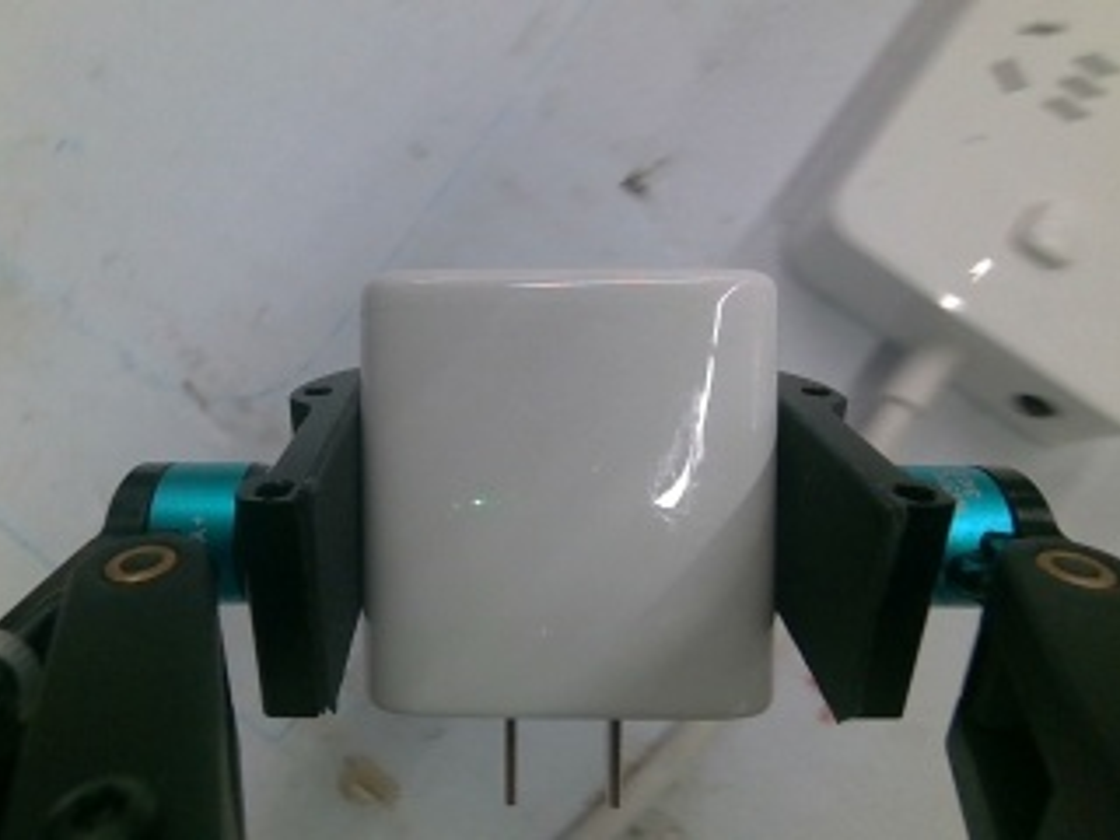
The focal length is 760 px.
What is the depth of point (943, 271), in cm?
16.4
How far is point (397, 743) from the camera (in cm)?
18.4
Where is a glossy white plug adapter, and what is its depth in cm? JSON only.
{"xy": [568, 411], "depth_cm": 8.8}
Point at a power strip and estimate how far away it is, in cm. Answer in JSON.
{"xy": [1006, 218], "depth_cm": 16.5}
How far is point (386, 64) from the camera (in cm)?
20.4
